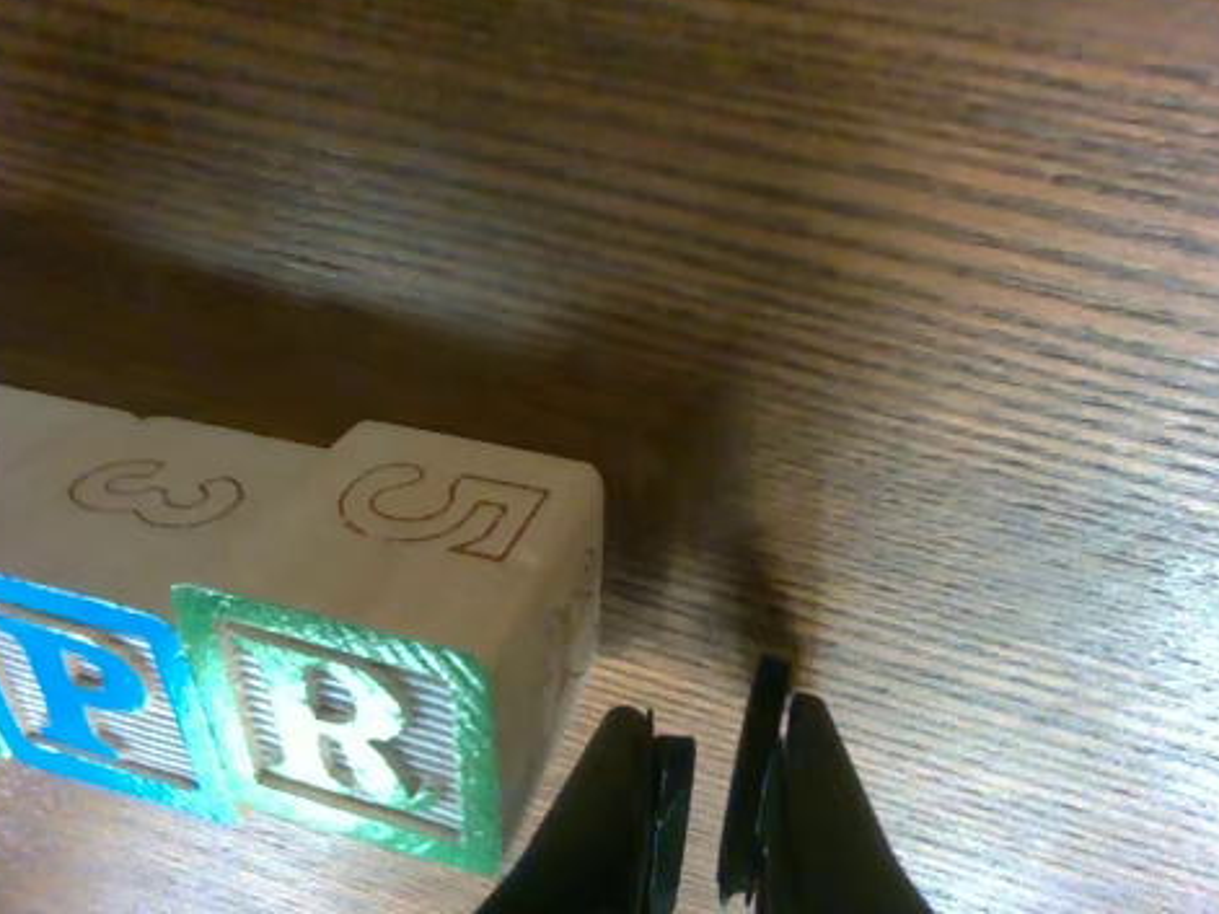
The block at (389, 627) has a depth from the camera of 7.0 centimetres.
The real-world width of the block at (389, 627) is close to 3.6 centimetres.
